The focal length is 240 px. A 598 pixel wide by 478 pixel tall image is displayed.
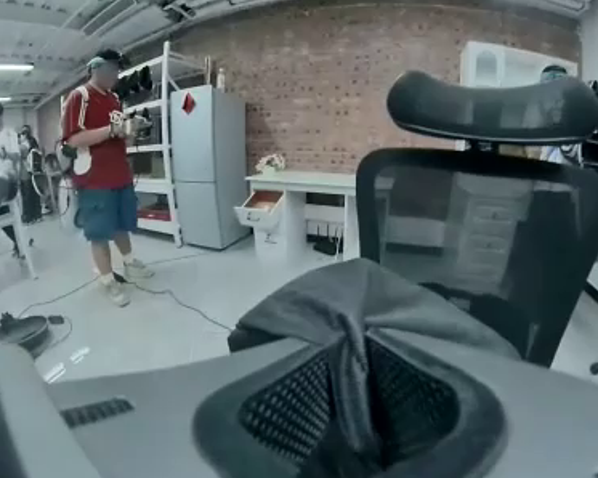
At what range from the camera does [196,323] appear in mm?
1489

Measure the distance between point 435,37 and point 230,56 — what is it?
2.08 meters

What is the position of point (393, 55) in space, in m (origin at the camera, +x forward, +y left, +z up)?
(1.625, -0.754, 1.592)

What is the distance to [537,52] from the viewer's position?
105.1 centimetres

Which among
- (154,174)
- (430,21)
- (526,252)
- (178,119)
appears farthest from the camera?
(154,174)

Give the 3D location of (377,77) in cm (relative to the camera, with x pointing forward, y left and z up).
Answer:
(175.6, -63.6, 141.3)

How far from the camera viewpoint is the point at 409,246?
18.43 inches

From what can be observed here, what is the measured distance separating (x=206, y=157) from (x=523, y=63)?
9.082 feet

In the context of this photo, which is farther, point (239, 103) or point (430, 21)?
point (239, 103)

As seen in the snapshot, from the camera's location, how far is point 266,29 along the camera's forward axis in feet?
6.42

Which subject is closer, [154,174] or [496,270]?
[496,270]

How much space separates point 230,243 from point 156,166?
4.214ft

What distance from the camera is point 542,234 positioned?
0.29m

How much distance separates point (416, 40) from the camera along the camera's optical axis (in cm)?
149.6

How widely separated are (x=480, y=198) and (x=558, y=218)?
0.15 m

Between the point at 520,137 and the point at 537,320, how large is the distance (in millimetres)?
346

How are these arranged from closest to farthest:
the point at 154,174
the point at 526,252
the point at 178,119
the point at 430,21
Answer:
the point at 526,252 < the point at 430,21 < the point at 178,119 < the point at 154,174

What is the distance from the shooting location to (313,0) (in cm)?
168.0

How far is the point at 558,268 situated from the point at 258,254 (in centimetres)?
213.4

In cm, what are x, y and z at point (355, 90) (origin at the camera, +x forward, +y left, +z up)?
(187.7, -45.7, 132.7)

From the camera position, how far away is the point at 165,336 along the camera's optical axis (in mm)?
1374

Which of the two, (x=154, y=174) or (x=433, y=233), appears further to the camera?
(x=154, y=174)

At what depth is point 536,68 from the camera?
100.9cm
